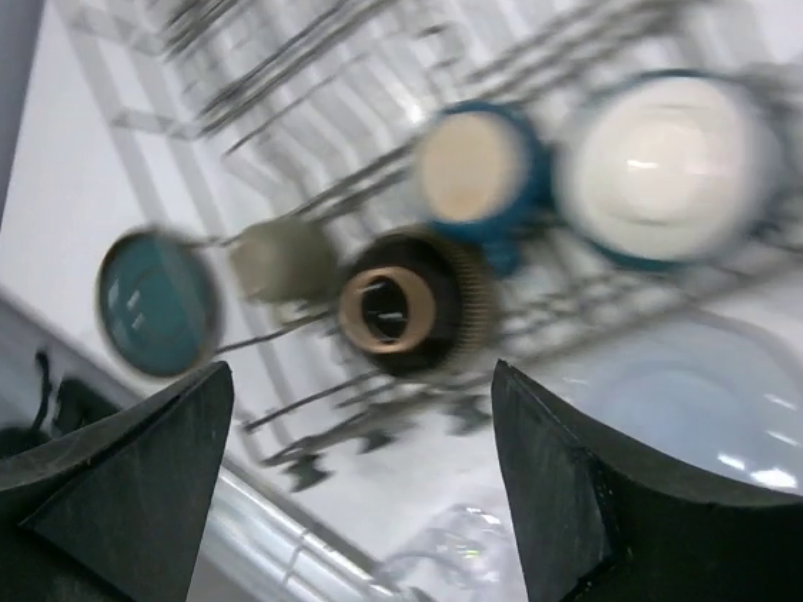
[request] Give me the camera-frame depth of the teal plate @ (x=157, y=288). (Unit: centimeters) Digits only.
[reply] 51.5
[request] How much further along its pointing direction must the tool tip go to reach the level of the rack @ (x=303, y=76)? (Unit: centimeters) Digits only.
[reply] 33.6
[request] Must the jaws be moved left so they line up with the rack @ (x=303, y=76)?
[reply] Yes.
